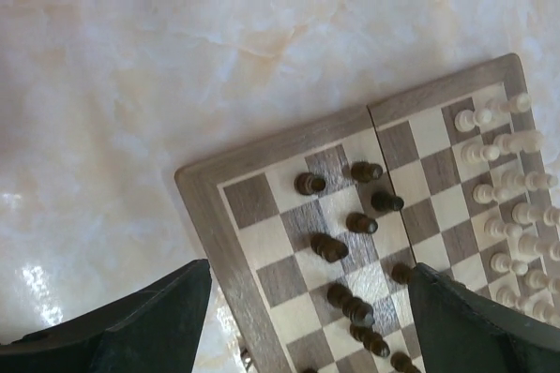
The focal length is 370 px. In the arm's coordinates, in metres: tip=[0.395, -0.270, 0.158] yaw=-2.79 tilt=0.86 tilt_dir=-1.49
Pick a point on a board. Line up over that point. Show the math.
Board: pixel (255, 225)
Going straight down, the gripper lands at: (263, 244)
Gap right in the picture ~ -0.006 m
Gap up in the picture ~ 0.014 m
Picture right, in the arm's axes = (cos(yaw), sin(yaw)) = (cos(-2.79), sin(-2.79)) = (-0.939, -0.344)
Picture up, in the arm's axes = (-sin(yaw), cos(yaw)) = (0.344, -0.939)
Move = gap right * picture right + gap up * picture up = -0.006 * (-0.939, -0.344) + 0.014 * (0.344, -0.939) = (0.010, -0.011) m
New position = tip + move = (0.395, -0.270) + (0.010, -0.011) = (0.405, -0.281) m
Length of the move = sqrt(0.010**2 + (-0.011)**2) = 0.015 m
Lined up before the move (within 0.02 m)? 0.015 < 0.02, so yes
